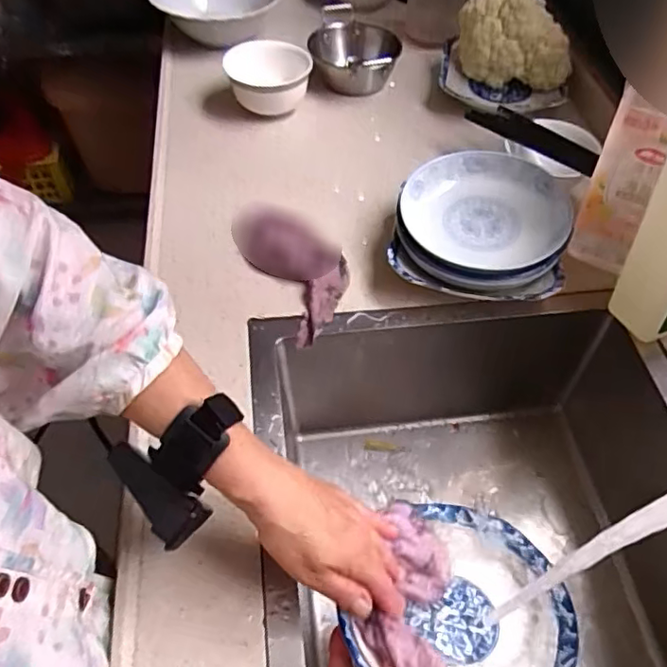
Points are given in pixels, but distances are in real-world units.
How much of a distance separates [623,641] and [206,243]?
1.976ft

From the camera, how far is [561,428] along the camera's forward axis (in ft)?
2.31

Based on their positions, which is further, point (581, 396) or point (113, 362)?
point (581, 396)

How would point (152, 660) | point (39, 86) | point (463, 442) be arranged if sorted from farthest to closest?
1. point (39, 86)
2. point (463, 442)
3. point (152, 660)

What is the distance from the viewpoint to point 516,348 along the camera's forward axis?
63.0cm

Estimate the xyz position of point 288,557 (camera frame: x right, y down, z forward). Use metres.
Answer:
(-0.029, 0.146, 0.366)

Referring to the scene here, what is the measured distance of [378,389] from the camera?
68.2 centimetres

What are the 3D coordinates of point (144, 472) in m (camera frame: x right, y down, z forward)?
(-0.125, 0.093, 0.385)

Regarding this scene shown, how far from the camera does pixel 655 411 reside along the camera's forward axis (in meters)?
0.70

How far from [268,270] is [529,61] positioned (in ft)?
1.59

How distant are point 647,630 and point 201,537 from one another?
452 millimetres

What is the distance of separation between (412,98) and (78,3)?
0.98 metres

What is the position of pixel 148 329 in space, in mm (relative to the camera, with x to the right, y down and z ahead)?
(-110, -1, 355)

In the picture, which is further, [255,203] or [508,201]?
[255,203]

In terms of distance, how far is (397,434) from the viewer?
70.7 cm

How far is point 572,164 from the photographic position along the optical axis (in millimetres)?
667

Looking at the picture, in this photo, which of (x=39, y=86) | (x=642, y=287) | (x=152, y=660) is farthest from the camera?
(x=39, y=86)

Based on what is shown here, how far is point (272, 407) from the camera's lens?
52.5 cm

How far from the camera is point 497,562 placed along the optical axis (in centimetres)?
46.7

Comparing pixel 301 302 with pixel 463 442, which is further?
pixel 463 442

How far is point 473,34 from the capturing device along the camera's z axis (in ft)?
2.69

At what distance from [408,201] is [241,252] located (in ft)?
0.61

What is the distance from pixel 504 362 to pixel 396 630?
0.35m
